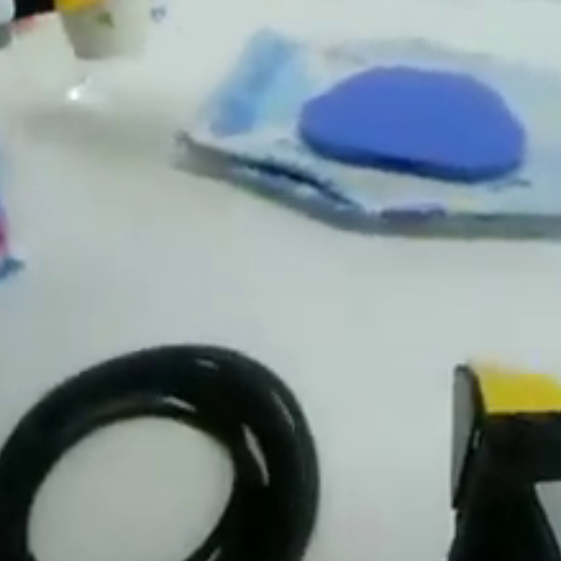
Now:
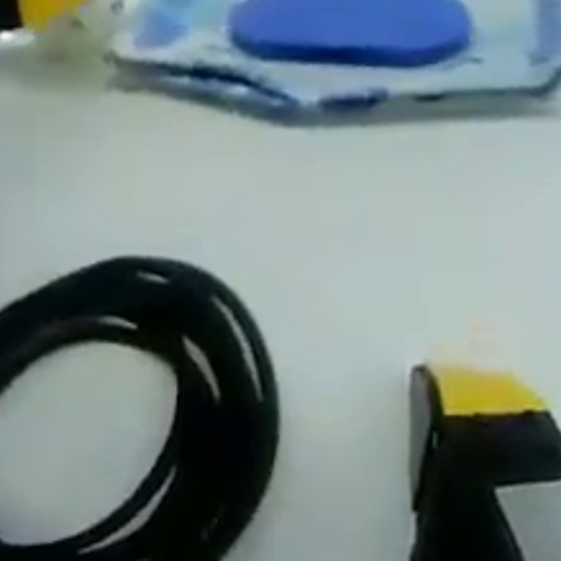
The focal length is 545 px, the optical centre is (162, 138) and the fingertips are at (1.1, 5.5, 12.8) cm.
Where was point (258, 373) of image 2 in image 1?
[303, 457]
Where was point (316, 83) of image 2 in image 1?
[378, 192]
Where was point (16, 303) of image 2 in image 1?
[81, 375]
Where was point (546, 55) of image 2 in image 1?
out of view
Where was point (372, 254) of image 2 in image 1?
[415, 364]
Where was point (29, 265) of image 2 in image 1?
[95, 339]
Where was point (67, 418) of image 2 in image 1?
[125, 487]
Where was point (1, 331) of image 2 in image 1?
[65, 400]
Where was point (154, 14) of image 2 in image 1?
[231, 101]
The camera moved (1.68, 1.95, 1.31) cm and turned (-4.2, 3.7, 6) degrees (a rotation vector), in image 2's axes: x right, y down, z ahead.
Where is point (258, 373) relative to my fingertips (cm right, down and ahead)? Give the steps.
Same point in image 1: (303, 457)
Lens distortion: too large to triangulate
Estimated depth ≈ 12.7 cm
Right of the camera ≈ 2.4 cm
Down from the camera ≈ 5.9 cm
Offset = (right, down, depth) − fingertips = (2.4, 5.9, 12.7) − (1.1, 5.5, 12.8) = (1.3, 0.4, -0.1) cm
Between the fingers? yes
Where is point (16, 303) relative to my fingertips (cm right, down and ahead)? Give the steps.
Same point in image 1: (81, 375)
Lens distortion: too large to triangulate
Estimated depth ≈ 16.6 cm
Right of the camera ≈ -4.7 cm
Down from the camera ≈ 5.3 cm
Offset = (right, down, depth) − fingertips = (-4.7, 5.3, 16.6) − (1.1, 5.5, 12.8) = (-5.8, -0.2, 3.8) cm
Between the fingers? no
